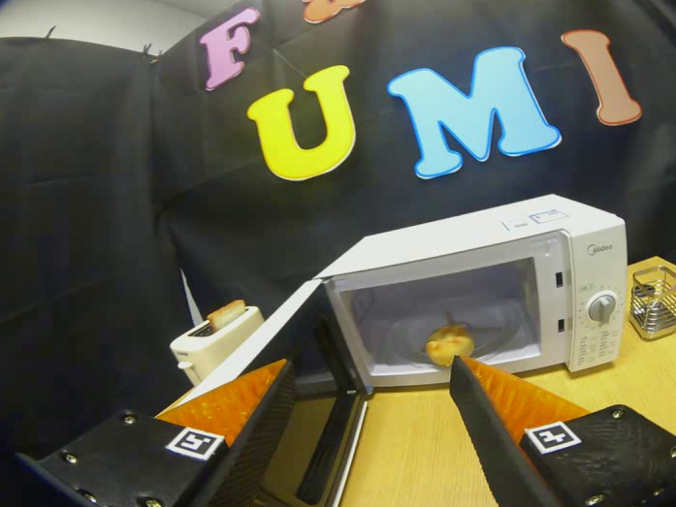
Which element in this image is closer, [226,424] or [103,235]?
[226,424]

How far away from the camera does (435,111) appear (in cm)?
62.1

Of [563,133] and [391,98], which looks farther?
[391,98]

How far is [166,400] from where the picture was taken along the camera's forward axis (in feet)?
2.561

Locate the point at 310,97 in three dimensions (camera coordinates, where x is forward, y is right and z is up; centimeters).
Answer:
(72.3, -8.0, 45.6)

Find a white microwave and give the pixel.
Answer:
(519,266)

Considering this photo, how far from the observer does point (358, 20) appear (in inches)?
24.42

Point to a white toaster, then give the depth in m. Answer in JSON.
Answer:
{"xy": [212, 343], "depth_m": 0.504}

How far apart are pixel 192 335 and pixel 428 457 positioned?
1.428 ft

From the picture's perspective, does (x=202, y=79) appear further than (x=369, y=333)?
Yes

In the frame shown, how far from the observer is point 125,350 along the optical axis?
0.723 meters

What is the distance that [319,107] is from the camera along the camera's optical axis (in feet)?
2.366

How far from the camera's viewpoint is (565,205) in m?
0.386

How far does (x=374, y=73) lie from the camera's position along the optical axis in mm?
649

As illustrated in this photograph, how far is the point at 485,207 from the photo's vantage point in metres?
0.640

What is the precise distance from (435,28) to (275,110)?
0.485 m

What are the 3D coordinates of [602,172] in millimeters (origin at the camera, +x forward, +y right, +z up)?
(495, 575, 200)

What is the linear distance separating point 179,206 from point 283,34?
0.685 m

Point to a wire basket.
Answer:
(655,301)

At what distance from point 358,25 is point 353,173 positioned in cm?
47.5

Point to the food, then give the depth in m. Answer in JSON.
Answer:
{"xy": [450, 345], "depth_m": 0.397}
